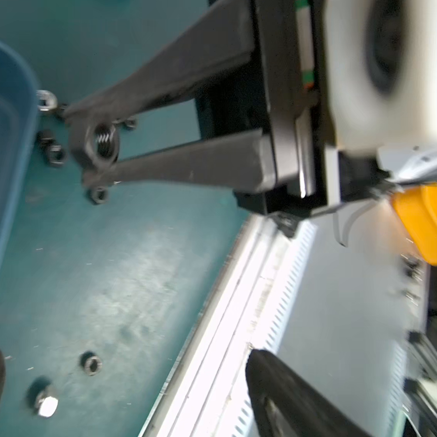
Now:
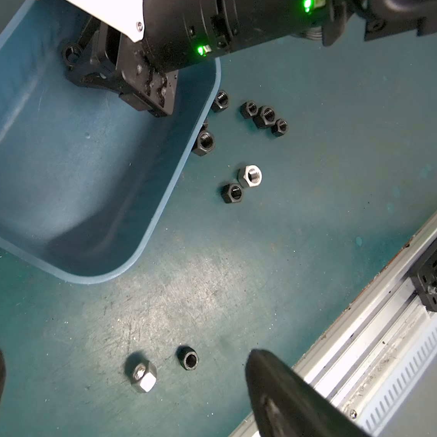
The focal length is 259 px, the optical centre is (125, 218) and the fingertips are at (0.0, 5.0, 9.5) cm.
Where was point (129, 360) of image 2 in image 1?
[30, 392]
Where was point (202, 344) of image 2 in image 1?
[105, 344]
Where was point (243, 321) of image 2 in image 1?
[138, 307]
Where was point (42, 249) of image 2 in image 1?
out of view
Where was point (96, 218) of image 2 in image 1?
out of view
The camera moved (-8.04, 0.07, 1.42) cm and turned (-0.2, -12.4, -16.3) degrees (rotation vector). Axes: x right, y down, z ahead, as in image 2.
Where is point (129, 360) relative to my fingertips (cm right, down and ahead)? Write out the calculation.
In image 1: (30, 392)
Lens distortion: small
Corrected for the turn = (30, 392) rotated by (0.2, 12.4, 16.3) degrees = (49, 355)
Shift in x = 49 − 129 = -80 px
Pixels from centre = 49 − 125 = -76 px
Depth = (focal length × move right − pixels from centre × move ahead) / shift = (259 × (-8.04) − (-76) × 1.42) / (-80) = (-2082.36 − (-107.92)) / (-80) = -1974.44 / (-80) = 24.7 cm
Right of the camera ≈ 0.4 cm
Down from the camera ≈ 12.8 cm
From the fingertips = (right, down, depth) − fingertips = (0.4, 12.8, 24.7) − (0.0, 5.0, 9.5) = (0.4, 7.8, 15.2) cm
Between the fingers? no
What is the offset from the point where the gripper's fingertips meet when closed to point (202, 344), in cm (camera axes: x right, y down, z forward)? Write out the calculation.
In image 1: (105, 344)
Lens distortion: small
Corrected for the turn = (105, 344) rotated by (0.2, 12.4, 16.3) degrees = (126, 339)
Shift in x = 126 − 202 = -76 px
Pixels from centre = 126 − 125 = 1 px
Depth = (focal length × move right − pixels from centre × move ahead) / shift = (259 × (-8.04) − 1 × 1.42) / (-76) = (-2082.36 − 1.42) / (-76) = -2083.78 / (-76) = 27.4 cm
Right of the camera ≈ 8.2 cm
Down from the camera ≈ 12.6 cm
From the fingertips = (right, down, depth) − fingertips = (8.2, 12.6, 27.4) − (0.0, 5.0, 9.5) = (8.2, 7.6, 17.9) cm
Between the fingers? no
